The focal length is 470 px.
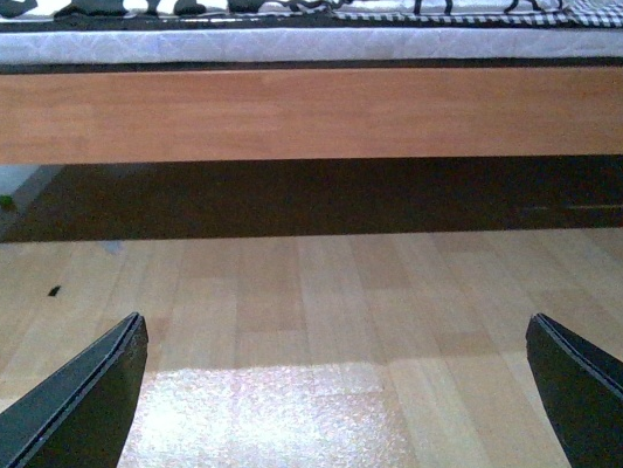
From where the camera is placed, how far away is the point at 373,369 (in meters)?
0.82

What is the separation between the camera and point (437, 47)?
864mm

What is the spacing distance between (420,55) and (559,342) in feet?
2.85

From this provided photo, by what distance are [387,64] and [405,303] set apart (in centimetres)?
47.3

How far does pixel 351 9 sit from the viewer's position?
2.873 ft

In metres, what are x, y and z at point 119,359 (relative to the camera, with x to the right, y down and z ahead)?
(-0.036, 0.024, 0.086)

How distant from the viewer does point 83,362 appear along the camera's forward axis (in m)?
0.08

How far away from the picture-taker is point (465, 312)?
948mm

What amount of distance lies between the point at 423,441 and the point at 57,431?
70.8 cm

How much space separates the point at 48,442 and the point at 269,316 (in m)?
0.87

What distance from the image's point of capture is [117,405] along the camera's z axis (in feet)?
0.28

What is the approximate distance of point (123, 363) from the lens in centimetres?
8.8

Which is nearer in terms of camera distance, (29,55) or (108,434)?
(108,434)

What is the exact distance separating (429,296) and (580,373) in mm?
928

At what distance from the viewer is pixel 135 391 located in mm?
94

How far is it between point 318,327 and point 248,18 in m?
0.60

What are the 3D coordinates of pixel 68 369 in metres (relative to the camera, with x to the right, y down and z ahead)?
(-0.043, 0.024, 0.080)

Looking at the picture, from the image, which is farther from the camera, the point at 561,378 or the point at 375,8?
the point at 375,8

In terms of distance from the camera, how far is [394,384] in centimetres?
79.3

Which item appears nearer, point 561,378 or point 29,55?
point 561,378

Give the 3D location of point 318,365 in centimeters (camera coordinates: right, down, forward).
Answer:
(1.2, 23.3, 82.9)
